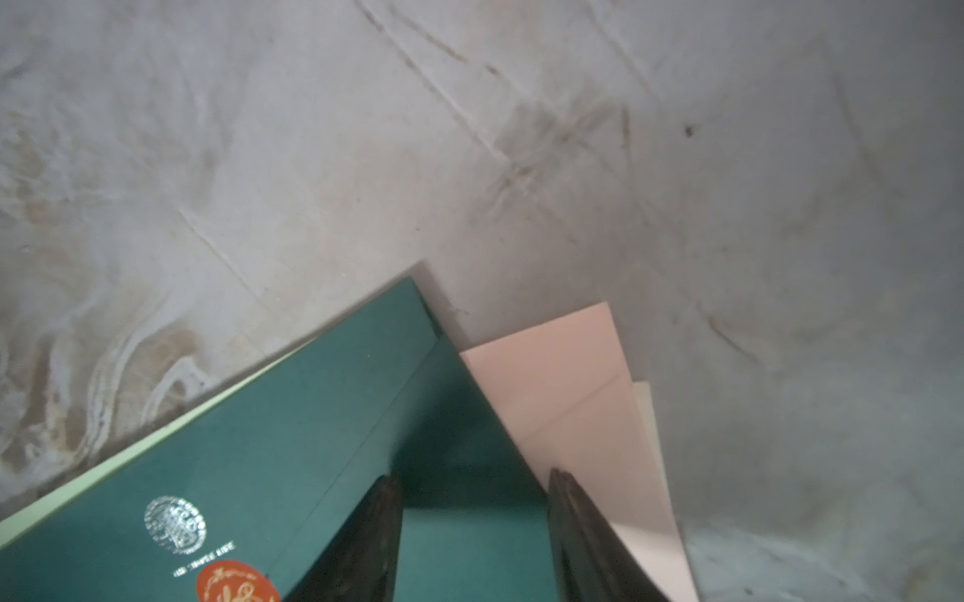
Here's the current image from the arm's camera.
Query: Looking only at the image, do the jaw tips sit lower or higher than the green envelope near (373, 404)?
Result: lower
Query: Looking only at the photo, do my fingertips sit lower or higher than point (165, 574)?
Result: higher
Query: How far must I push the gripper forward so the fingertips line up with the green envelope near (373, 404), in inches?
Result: 0.3
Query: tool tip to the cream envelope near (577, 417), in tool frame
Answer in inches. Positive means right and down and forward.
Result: [+1.0, -0.9, +0.2]
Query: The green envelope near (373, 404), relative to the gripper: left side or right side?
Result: left
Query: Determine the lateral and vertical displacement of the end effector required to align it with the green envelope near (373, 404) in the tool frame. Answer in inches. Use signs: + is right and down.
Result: [-1.1, -0.9]
